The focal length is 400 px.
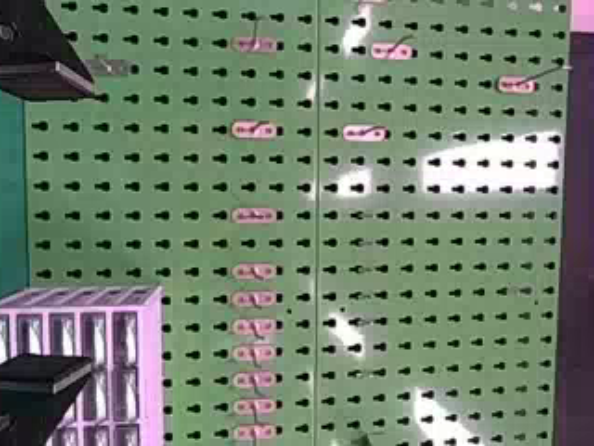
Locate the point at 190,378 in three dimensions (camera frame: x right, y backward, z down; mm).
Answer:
(-187, -686, 270)

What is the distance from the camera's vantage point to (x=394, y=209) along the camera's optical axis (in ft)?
2.414

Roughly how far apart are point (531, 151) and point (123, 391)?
31.76 inches

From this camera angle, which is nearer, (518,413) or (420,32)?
(420,32)

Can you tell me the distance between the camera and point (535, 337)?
0.798 metres

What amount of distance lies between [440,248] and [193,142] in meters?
0.484

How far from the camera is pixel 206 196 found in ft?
2.222

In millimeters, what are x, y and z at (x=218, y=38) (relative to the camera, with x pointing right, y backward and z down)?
(-133, -667, -311)

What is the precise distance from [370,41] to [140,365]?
0.640 metres

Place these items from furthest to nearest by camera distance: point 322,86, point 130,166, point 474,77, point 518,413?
point 518,413 > point 474,77 > point 322,86 > point 130,166

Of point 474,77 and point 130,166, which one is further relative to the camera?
point 474,77

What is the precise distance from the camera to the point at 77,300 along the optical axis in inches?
22.05

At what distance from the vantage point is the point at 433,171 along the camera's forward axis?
74.5 cm

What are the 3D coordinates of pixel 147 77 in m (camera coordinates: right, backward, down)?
(-0.249, -0.652, -0.242)

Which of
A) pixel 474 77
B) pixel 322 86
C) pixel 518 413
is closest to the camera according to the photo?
pixel 322 86

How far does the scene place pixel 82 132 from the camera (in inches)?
25.09

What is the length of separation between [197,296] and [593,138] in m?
0.859

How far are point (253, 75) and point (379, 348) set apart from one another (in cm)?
55.6

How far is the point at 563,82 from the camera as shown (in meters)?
0.777

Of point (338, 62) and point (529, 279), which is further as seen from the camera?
point (529, 279)

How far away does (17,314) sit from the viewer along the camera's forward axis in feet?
1.647

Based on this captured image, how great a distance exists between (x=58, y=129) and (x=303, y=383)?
0.604 metres

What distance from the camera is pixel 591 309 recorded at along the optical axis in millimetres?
892
